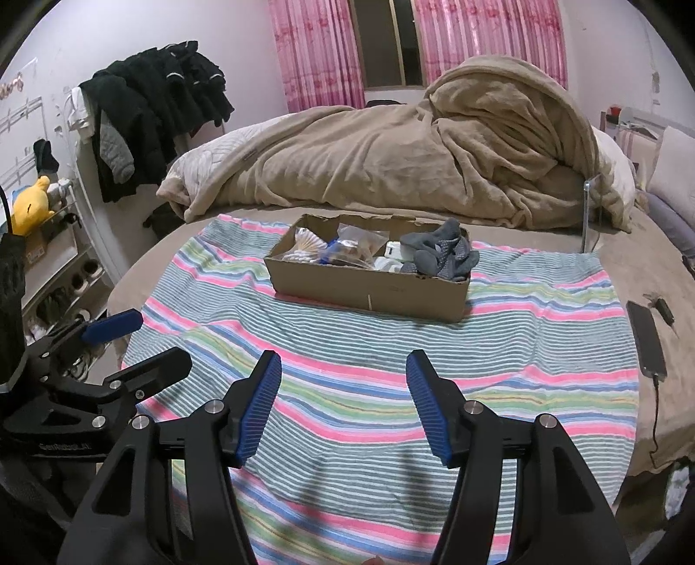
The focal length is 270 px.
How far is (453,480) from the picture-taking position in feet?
0.46

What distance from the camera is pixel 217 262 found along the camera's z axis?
0.49m

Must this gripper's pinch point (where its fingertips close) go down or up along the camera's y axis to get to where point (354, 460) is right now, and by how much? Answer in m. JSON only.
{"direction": "down", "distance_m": 0.104}

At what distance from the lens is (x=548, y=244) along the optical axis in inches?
17.56

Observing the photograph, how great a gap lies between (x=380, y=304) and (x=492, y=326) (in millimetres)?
136

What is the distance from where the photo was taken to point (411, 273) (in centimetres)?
29.3

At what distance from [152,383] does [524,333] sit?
0.33 meters

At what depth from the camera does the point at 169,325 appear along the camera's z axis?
35.2 cm

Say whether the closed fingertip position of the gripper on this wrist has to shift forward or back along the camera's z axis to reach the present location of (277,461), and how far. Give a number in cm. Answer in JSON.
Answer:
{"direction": "forward", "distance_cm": 5.1}

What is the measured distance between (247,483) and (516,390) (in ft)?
0.84

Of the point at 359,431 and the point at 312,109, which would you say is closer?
the point at 359,431

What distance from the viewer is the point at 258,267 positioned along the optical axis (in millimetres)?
439

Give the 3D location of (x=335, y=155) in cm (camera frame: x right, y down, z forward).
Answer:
(-1.7, -30.7, 58.2)

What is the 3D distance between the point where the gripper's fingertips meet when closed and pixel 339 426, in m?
0.14

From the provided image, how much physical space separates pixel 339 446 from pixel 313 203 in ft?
1.94

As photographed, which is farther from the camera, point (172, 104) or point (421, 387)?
point (172, 104)

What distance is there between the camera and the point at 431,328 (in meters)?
0.29

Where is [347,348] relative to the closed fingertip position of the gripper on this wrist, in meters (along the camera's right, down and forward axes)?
(0.004, 0.034, 0.162)

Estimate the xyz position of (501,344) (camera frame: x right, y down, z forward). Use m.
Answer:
(0.173, 0.065, 0.251)

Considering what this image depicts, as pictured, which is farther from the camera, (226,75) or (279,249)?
(226,75)

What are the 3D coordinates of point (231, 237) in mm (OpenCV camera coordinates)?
(-231, -98, 515)

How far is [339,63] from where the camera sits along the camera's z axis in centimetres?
207.4

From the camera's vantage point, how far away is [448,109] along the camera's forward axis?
514 mm

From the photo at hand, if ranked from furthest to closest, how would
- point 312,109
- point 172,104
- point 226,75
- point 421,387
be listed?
point 226,75 > point 172,104 > point 312,109 > point 421,387

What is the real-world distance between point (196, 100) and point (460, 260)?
1.89m

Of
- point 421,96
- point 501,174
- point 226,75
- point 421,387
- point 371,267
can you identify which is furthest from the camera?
point 421,96

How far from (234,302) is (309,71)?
2.99 m
